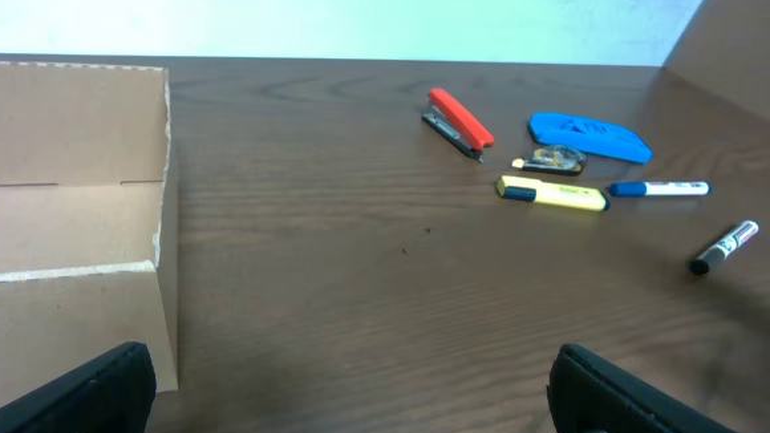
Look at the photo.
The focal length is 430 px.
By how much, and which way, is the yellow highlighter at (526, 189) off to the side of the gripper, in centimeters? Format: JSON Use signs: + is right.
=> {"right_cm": 17.5}
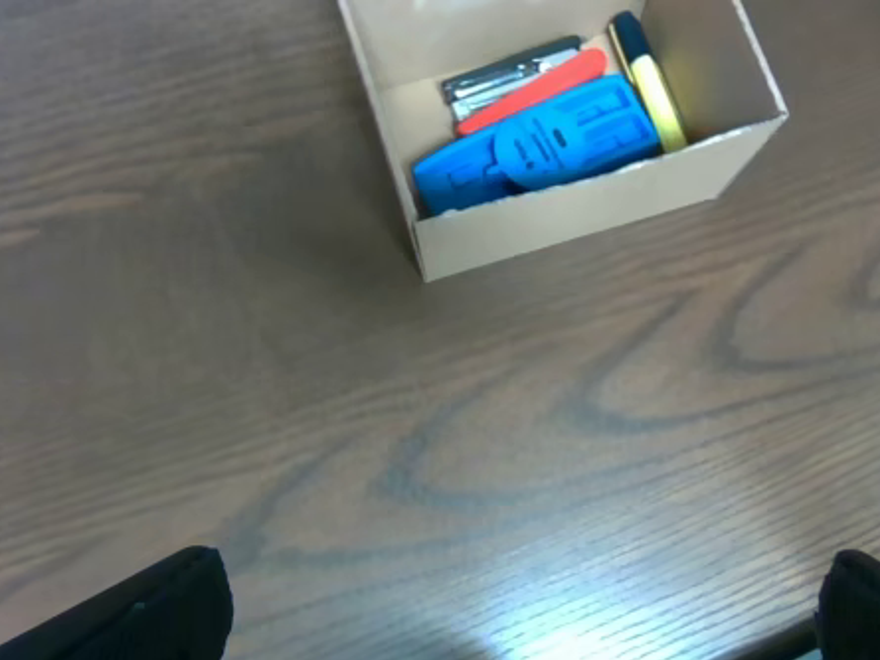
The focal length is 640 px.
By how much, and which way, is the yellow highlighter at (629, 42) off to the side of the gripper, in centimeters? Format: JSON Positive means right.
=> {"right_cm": 6.9}
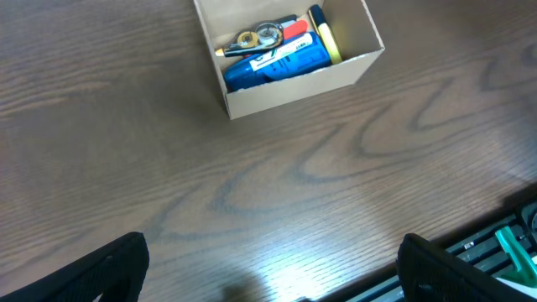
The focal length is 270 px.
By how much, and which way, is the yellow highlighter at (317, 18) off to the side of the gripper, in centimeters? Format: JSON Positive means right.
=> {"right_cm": 6.9}
